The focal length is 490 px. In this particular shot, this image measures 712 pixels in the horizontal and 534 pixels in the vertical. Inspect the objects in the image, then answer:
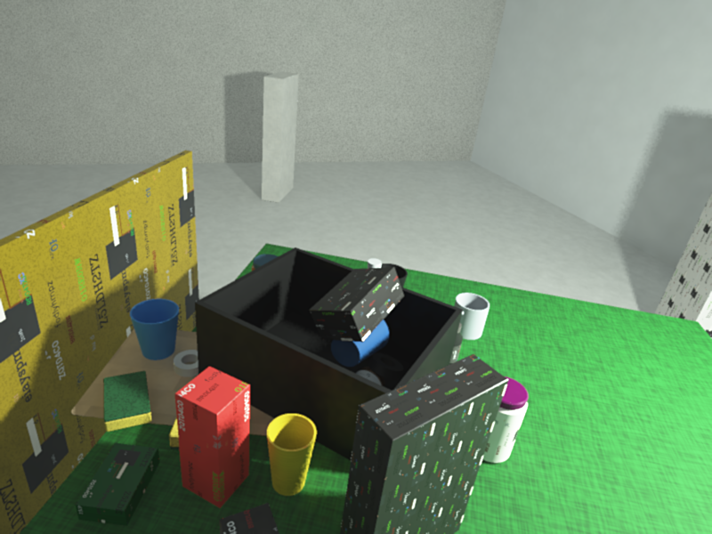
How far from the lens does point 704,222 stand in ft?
7.040

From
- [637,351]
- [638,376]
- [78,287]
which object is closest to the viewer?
[78,287]

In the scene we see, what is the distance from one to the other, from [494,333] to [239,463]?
705 mm

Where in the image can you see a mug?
[472,317]

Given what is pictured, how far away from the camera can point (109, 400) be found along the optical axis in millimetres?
833

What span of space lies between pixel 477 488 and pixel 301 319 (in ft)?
1.767

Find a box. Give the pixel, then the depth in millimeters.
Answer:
(214, 434), 647 millimeters

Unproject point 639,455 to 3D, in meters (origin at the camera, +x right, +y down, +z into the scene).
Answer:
(0.518, 0.344, 0.894)

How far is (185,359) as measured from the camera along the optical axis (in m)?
0.974

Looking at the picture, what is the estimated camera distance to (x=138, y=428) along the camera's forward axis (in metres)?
0.824

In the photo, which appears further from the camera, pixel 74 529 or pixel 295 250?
pixel 295 250

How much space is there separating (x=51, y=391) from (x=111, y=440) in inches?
12.36

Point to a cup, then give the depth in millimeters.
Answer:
(158,334), 939 millimeters

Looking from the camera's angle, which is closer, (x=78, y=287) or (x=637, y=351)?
(x=78, y=287)

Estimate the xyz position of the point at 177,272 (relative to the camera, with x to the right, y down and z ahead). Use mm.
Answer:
(-533, 17, 1464)

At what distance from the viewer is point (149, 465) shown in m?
0.730

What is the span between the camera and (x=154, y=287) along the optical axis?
134.6 centimetres

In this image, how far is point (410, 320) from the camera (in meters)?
1.007

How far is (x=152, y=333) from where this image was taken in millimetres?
933

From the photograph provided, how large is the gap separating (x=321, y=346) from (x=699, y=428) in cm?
77.9
